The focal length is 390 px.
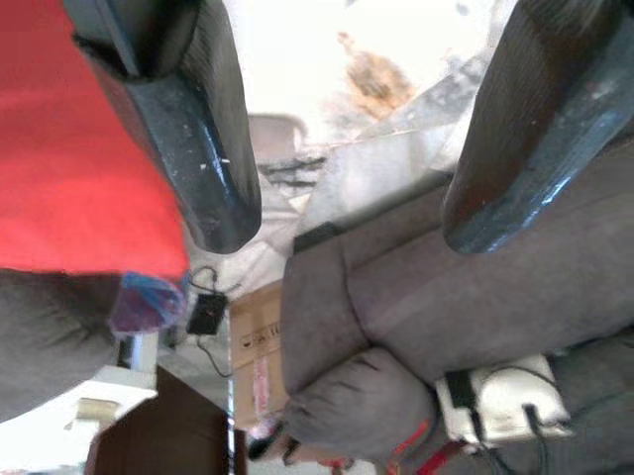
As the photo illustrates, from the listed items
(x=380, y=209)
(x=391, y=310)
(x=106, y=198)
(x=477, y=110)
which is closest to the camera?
(x=477, y=110)

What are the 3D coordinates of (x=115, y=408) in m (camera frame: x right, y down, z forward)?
(-0.554, 0.451, 1.048)

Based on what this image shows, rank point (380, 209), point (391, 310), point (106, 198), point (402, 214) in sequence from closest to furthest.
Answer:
point (106, 198) → point (391, 310) → point (402, 214) → point (380, 209)

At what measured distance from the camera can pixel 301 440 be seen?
864 millimetres

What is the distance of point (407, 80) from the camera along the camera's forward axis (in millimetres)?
857

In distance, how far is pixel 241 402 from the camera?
3.823 ft

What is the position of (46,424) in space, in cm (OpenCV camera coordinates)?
(-75.2, 50.0, 106.1)

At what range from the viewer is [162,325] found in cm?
94.5

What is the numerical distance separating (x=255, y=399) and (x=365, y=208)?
2.122 ft

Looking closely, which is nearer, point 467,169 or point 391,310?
point 467,169

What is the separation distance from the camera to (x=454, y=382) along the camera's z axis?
40.04 inches

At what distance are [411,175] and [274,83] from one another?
0.46 meters

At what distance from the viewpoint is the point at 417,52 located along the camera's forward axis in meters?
0.81

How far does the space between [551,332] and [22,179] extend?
1.00 m

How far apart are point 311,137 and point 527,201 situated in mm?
892

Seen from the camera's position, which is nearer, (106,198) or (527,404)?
(106,198)

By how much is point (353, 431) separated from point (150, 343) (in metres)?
0.63

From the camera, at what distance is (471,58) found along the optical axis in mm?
843

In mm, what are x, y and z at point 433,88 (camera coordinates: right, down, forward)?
(260, -352, 881)

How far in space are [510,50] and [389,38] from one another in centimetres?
81.6

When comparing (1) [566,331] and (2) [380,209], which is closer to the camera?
(1) [566,331]

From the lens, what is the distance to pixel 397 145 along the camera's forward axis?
3.237 feet

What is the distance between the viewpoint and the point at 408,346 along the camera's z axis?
0.88 m
